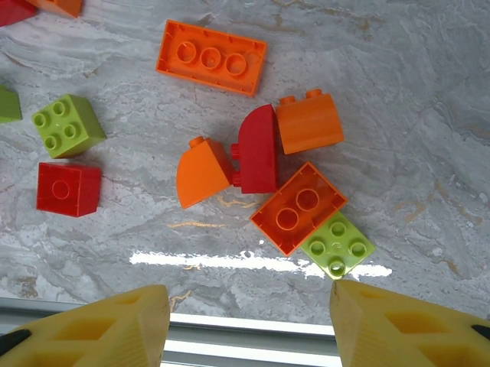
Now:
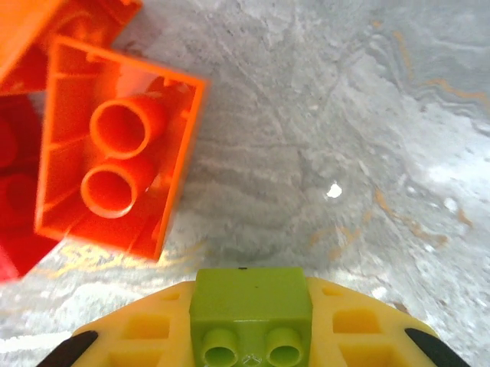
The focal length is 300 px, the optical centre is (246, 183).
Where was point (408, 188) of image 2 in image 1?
[456, 183]
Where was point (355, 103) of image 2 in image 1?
[427, 133]
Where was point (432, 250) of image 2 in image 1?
[473, 226]
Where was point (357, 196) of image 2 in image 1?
[425, 184]
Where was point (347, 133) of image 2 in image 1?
[422, 147]
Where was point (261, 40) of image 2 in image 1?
[382, 99]
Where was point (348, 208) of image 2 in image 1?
[420, 190]
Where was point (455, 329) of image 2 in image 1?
out of view
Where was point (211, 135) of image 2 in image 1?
[350, 140]
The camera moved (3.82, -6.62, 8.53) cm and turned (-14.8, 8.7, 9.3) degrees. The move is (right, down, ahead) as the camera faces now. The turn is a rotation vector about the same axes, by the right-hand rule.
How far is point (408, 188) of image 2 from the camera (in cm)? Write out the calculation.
Same point in image 1: (456, 183)
Lens distortion: small
With the camera's turn undone = (456, 183) rotated by (14.8, -8.7, -9.3) degrees = (393, 78)
Disparity in y = 78 - 188 = -110 px
Pixels from centre = 78 - 183 = -105 px
Depth = (focal length * move down - pixels from centre * move ahead) / disparity = (300 * (-6.62) - (-105) * 8.53) / (-110) = (-1986 - (-895.65)) / (-110) = -1090.35 / (-110) = 9.9 cm
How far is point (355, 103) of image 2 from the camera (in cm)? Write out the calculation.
Same point in image 1: (427, 133)
Lens distortion: small
With the camera's turn undone = (427, 133) rotated by (14.8, -8.7, -9.3) degrees = (366, 29)
Disparity in y = 29 - 103 = -74 px
Pixels from centre = 29 - 183 = -154 px
Depth = (focal length * move down - pixels from centre * move ahead) / disparity = (300 * (-6.62) - (-154) * 8.53) / (-74) = (-1986 - (-1313.62)) / (-74) = -672.38 / (-74) = 9.1 cm
